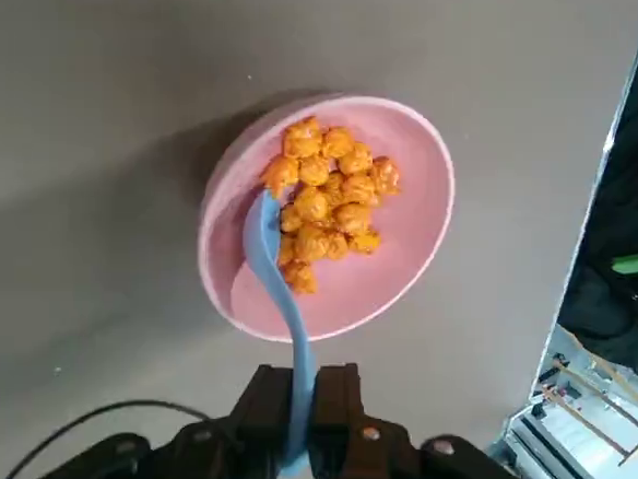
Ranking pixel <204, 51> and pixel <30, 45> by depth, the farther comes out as pixel <204, 51>.
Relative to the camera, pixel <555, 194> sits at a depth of 0.380 m.
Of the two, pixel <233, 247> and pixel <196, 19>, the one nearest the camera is pixel <196, 19>.
